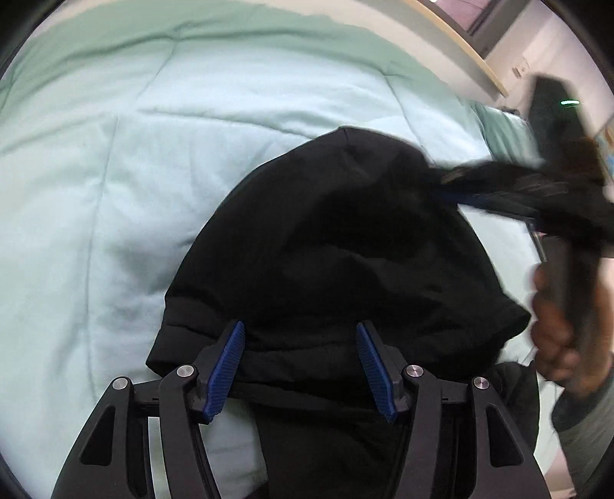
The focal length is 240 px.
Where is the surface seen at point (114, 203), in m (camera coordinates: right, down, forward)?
(-0.128, -0.038, 0.116)

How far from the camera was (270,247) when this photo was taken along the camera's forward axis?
0.12 m

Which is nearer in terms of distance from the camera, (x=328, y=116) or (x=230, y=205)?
(x=230, y=205)

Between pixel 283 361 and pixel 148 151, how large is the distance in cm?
17.5

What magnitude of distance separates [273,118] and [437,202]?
0.16 meters

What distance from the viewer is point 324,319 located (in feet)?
0.40

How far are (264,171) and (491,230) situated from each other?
0.34 m

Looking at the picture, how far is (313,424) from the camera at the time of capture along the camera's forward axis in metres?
0.11

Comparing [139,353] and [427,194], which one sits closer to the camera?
[139,353]

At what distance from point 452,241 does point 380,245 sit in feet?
0.19

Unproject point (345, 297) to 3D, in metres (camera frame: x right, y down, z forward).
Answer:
(0.021, 0.019, 0.122)

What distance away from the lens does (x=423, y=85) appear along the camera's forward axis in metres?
0.36

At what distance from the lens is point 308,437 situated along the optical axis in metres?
0.10

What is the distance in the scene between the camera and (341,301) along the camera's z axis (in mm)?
122

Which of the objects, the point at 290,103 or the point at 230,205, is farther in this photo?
the point at 290,103

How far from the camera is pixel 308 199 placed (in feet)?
0.40

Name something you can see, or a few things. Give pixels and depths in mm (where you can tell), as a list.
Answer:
- wooden ledge (467, 50)
- mint green quilt (115, 191): 119 mm
- green pillow (502, 131)
- black hoodie (337, 249)

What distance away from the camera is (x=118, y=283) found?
0.10 m
